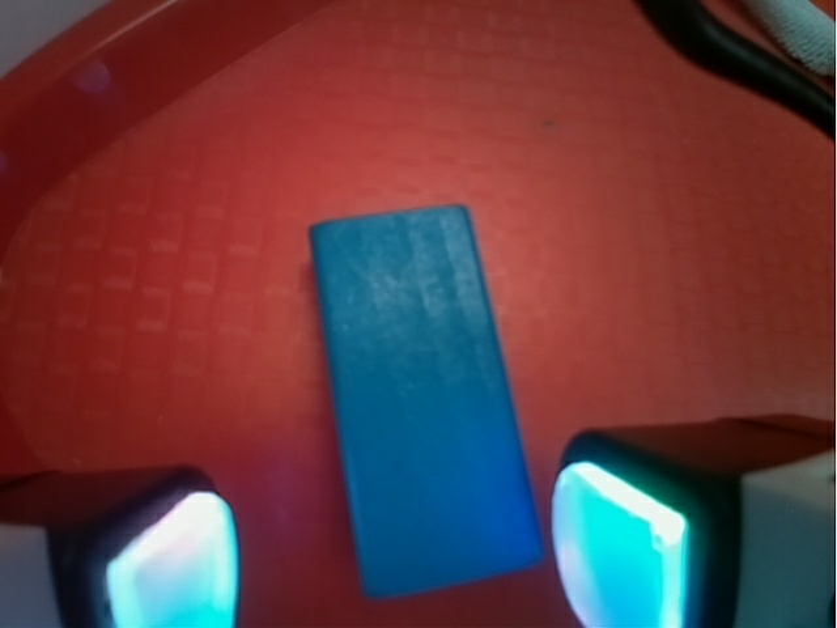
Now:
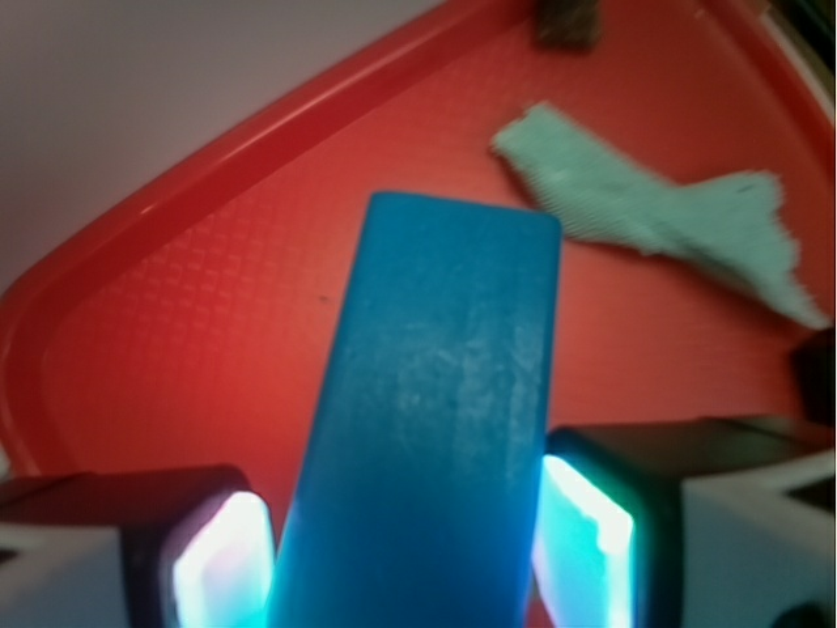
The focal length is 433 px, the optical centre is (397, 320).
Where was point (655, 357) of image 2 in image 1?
out of view
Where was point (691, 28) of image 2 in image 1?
out of view
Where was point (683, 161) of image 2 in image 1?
out of view
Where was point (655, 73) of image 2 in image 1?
out of view
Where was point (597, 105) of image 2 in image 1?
out of view
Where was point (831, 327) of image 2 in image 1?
out of view
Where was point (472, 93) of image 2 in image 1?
out of view
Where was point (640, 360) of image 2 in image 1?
out of view
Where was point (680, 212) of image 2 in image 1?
out of view
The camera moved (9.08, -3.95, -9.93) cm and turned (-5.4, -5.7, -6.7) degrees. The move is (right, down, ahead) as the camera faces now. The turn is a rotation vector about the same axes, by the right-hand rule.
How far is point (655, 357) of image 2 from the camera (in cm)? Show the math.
In image 1: out of view, so can't triangulate
Depth by eye ≈ 19.3 cm
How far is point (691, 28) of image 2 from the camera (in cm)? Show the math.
In image 1: out of view, so can't triangulate
Depth by eye ≈ 20.2 cm
